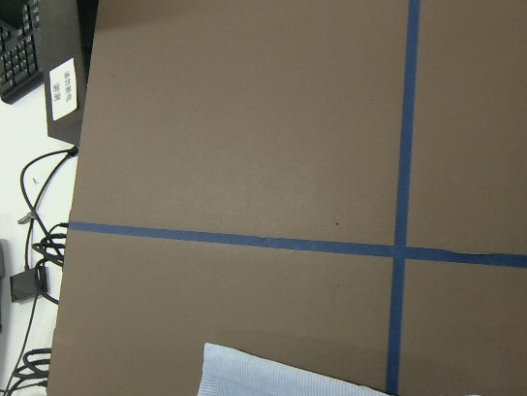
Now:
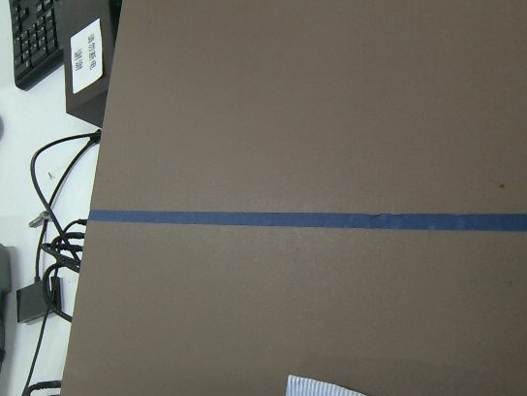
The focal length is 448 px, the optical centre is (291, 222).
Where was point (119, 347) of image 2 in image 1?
[94, 324]
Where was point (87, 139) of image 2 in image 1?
[65, 153]
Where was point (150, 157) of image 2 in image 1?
[114, 184]
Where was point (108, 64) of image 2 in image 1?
[81, 98]
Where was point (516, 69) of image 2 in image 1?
[351, 146]
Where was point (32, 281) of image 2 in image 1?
[22, 269]
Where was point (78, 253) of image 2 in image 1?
[61, 250]
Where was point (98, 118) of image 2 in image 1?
[74, 139]
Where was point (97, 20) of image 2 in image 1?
[71, 59]
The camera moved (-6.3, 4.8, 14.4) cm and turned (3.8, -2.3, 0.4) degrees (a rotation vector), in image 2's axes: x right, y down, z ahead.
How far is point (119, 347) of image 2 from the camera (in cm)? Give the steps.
In image 1: (94, 324)
Lens distortion: small
Corrected for the turn = (94, 324) rotated by (-3.8, 2.3, -0.4) degrees = (113, 355)
Shift in y = 355 - 347 = 8 px, too small to triangulate
Estimated depth ~ 36.4 cm
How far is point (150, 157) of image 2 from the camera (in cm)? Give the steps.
In image 1: (114, 184)
Lens distortion: small
Corrected for the turn = (114, 184) rotated by (-3.8, 2.3, -0.4) degrees = (135, 215)
Shift in y = 215 - 157 = 58 px
Pixels from centre = 215 - 222 = -7 px
Depth = (focal length * move down - pixels from centre * move ahead) / shift = (448 * 4.8 - (-7) * 14.4) / 58 = (2150.4 - (-100.8)) / 58 = 2251.2 / 58 = 38.8 cm
